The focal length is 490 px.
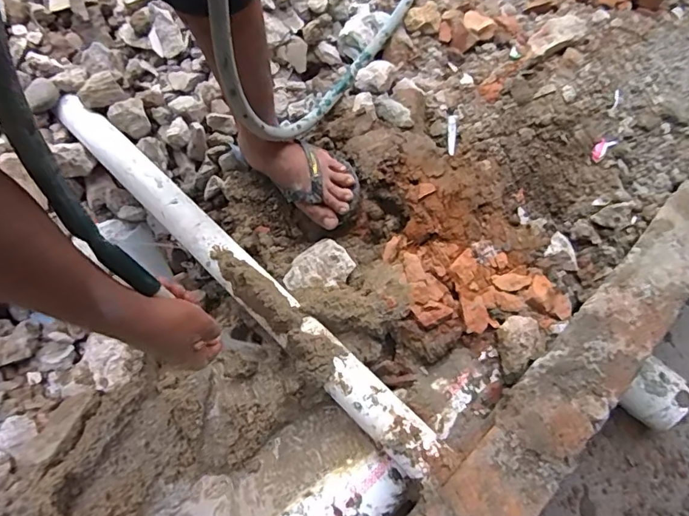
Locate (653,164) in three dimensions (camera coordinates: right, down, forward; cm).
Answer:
(55.2, -16.8, 84.5)

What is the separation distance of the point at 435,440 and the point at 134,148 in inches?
25.82

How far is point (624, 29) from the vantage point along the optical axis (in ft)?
3.029

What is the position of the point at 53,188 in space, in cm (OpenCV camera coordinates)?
(-21.0, -5.0, 35.8)

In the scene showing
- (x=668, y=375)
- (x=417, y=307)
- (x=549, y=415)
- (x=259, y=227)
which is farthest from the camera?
(x=668, y=375)

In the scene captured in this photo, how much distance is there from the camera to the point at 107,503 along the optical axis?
60.7 cm

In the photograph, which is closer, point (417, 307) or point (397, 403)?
point (397, 403)

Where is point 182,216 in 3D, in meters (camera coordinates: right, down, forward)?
(-0.246, -0.063, 0.748)

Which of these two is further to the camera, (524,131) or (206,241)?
(524,131)

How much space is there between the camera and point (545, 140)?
2.724 ft

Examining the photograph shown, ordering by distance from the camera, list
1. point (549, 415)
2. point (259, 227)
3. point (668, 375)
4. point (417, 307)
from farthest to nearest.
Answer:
point (668, 375) → point (259, 227) → point (417, 307) → point (549, 415)

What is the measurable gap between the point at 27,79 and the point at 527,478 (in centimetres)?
98.4

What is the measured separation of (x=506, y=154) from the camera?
827 mm

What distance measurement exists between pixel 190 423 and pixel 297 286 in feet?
0.755

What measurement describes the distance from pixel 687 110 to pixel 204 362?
924 millimetres

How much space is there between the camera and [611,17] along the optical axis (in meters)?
0.935

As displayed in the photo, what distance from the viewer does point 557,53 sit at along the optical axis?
0.879 m

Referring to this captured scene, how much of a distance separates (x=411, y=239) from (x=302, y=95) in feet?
1.213

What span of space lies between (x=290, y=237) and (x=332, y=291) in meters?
0.124

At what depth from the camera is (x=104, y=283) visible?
418 millimetres

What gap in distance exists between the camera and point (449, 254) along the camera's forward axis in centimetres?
75.1

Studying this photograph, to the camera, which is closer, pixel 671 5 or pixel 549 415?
pixel 549 415

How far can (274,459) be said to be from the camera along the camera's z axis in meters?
0.657
